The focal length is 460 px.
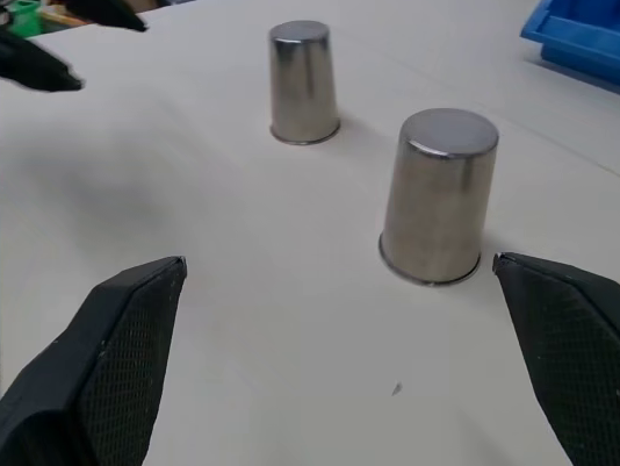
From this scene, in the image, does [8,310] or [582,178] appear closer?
[8,310]

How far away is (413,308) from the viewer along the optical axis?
250mm

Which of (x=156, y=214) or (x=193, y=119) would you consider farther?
(x=193, y=119)

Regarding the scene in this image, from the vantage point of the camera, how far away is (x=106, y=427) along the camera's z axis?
6.1 cm

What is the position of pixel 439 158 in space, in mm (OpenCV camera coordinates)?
(60, -35, 216)

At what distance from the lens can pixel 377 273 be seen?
0.883ft

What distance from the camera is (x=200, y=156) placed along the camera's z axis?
1.183 feet

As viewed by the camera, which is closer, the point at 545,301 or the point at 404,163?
the point at 545,301

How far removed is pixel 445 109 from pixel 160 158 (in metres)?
0.23

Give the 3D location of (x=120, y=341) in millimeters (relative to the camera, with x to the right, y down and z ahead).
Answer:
(-28, 16, 67)

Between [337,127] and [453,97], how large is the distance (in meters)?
0.12

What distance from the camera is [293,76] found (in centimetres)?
33.6

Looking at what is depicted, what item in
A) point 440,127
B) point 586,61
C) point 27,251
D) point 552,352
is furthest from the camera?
point 586,61

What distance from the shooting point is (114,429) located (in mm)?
64

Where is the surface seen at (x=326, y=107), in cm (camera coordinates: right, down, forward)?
(1.3, -9.9, 36.1)

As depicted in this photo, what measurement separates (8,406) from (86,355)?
0.41 inches

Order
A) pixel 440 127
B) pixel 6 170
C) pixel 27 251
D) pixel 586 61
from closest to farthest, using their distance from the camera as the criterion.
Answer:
pixel 440 127 → pixel 27 251 → pixel 6 170 → pixel 586 61

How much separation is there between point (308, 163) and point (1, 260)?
0.714 ft

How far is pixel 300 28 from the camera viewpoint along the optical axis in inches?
13.19

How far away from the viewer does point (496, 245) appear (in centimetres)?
28.1

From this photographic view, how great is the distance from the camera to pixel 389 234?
26.3 cm

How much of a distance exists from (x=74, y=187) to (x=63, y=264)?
81 mm

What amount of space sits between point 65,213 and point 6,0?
135mm
